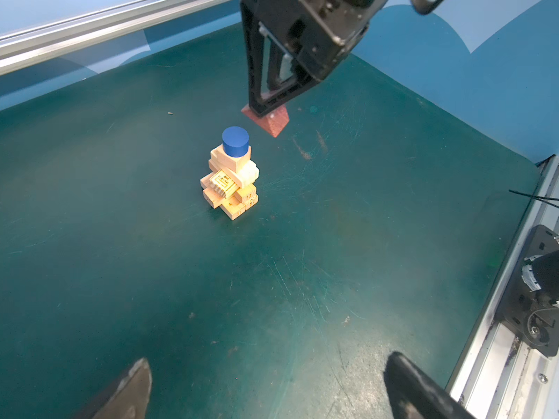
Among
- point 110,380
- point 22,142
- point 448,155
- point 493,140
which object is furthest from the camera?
point 493,140

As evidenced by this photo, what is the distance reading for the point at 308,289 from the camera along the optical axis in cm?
29.9

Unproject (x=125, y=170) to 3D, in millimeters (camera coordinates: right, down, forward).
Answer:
(-232, -53, 345)

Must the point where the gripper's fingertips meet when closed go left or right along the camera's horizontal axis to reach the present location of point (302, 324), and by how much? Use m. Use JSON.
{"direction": "right", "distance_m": 0.034}

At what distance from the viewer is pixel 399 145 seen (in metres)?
0.473

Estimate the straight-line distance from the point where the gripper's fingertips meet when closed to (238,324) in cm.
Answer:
19.2

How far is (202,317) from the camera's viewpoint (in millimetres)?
261

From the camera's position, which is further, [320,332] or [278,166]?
[278,166]

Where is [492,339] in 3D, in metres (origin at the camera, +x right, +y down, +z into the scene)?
(0.275, 0.157, 0.307)

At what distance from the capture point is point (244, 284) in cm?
28.8

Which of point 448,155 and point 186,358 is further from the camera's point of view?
point 448,155

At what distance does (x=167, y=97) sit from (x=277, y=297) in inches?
15.37

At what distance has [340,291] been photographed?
1.001 ft

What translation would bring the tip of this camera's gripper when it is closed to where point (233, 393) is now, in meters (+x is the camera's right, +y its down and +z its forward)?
(-0.043, 0.121, 0.140)

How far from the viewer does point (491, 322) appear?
319mm

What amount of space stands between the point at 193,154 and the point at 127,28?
239 millimetres

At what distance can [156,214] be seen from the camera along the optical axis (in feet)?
1.039

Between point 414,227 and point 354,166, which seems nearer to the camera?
point 414,227

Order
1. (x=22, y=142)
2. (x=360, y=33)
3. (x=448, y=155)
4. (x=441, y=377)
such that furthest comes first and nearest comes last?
1. (x=448, y=155)
2. (x=22, y=142)
3. (x=441, y=377)
4. (x=360, y=33)

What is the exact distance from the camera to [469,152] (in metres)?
0.493

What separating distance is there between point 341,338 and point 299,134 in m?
0.321

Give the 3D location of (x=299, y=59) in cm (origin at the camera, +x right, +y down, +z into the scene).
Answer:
(1.0, -7.6, 13.8)

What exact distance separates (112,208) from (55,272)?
9.4 cm

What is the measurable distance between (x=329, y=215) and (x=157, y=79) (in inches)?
15.99

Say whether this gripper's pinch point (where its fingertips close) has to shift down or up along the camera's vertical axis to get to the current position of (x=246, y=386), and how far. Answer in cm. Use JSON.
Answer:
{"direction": "down", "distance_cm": 11.7}

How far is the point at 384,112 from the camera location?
1.701 ft

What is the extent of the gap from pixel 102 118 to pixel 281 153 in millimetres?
305
